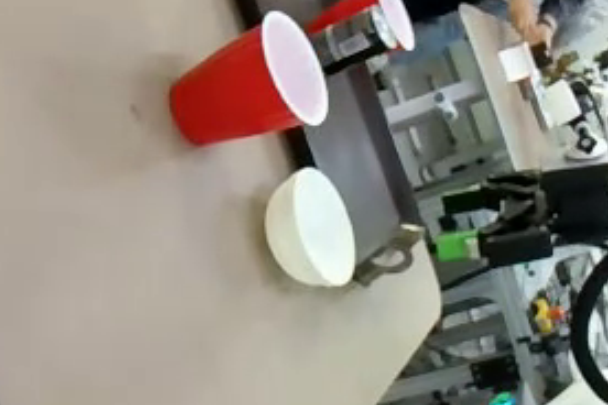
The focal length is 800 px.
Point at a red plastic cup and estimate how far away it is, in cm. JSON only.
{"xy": [265, 84], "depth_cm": 61.4}
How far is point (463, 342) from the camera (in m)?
2.621
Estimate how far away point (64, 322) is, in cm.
50.6
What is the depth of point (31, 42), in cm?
53.7
